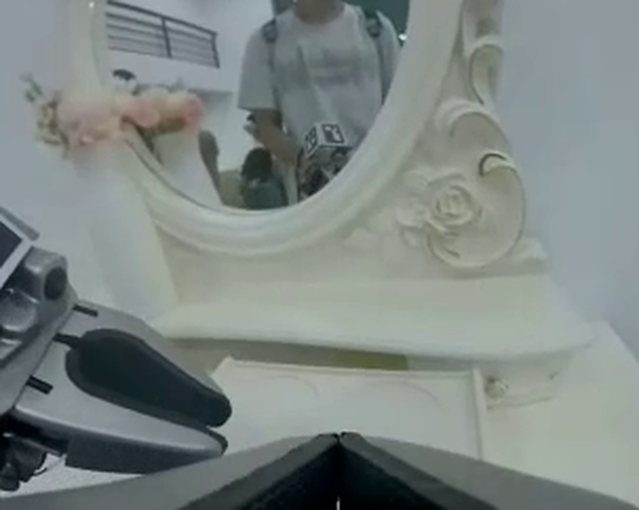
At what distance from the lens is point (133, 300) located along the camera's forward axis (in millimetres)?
398

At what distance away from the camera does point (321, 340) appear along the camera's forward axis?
0.31 m

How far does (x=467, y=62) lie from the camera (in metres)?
0.28

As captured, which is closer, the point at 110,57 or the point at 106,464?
the point at 106,464

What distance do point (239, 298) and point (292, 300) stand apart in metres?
0.08

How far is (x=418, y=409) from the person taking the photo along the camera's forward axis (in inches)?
8.82

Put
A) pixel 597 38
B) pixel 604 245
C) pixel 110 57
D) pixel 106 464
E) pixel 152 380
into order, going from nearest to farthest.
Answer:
pixel 106 464 < pixel 152 380 < pixel 597 38 < pixel 604 245 < pixel 110 57

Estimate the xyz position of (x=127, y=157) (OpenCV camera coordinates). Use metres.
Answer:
(-0.258, -0.135, 0.392)

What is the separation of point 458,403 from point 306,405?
12.3 cm

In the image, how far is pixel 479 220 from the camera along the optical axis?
1.087 ft

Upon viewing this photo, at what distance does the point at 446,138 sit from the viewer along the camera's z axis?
31.5cm

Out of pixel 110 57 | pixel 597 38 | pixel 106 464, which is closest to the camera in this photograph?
pixel 106 464

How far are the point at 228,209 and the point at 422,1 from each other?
0.35 metres

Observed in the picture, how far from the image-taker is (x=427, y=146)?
32.4cm

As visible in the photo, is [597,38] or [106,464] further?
[597,38]

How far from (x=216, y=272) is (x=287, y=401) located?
26.2 centimetres

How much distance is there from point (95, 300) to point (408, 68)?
1.991 ft

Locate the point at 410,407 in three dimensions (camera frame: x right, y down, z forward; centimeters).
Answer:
(7.1, 12.0, 22.8)

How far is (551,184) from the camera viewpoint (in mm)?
324

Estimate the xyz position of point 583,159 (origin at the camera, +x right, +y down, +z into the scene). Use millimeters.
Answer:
(307, -119, 303)

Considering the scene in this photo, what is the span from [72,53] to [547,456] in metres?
0.78

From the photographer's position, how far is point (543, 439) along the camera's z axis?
9.23 inches

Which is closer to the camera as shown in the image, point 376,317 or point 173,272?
point 376,317
